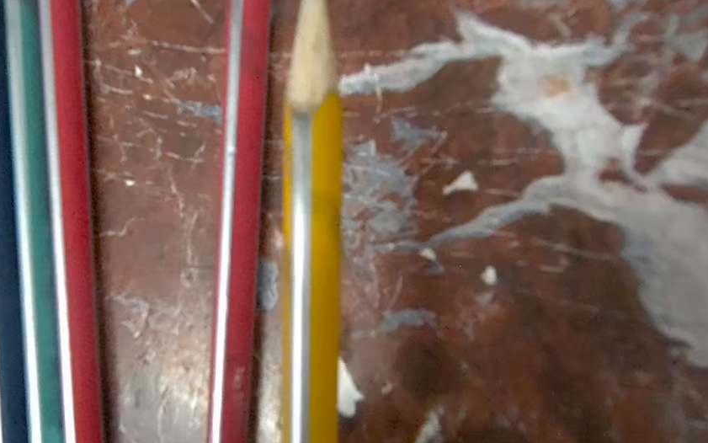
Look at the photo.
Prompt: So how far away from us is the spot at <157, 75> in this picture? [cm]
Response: 10.0 centimeters

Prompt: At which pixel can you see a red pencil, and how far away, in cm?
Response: <242, 202>, 9.4 centimeters

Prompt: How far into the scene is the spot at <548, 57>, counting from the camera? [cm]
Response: 8.5 centimeters

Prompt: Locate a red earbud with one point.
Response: I don't see a red earbud.

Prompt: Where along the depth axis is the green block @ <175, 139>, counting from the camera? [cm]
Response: I can't find the green block in this picture.

